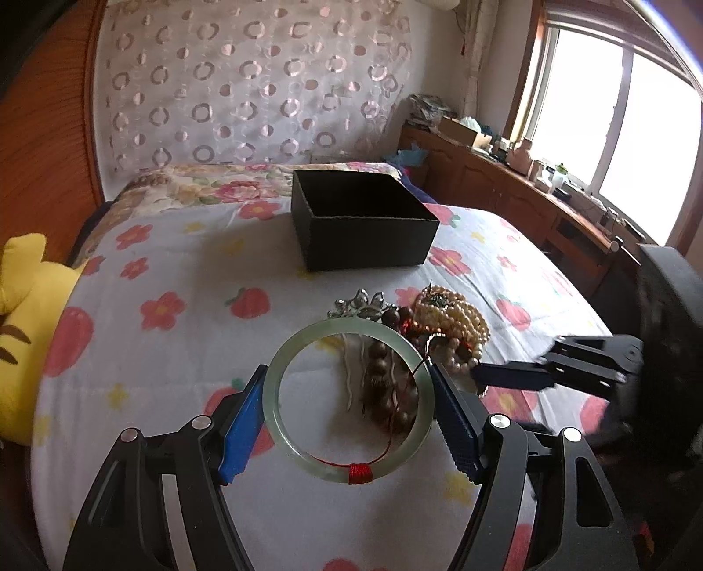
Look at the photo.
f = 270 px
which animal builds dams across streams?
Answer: Beavers build dams across streams.
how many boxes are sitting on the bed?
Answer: Just one
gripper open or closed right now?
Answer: Open, jaws apart around a ring
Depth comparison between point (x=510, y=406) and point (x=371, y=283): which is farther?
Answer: That would be point (x=371, y=283).
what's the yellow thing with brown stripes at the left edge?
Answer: It looks like a yellow plush toy.
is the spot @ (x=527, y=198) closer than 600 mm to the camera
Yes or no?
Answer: no
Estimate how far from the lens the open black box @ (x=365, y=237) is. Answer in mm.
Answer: It's 235 mm away.
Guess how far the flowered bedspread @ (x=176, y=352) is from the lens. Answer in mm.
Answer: Looks like 163 mm.
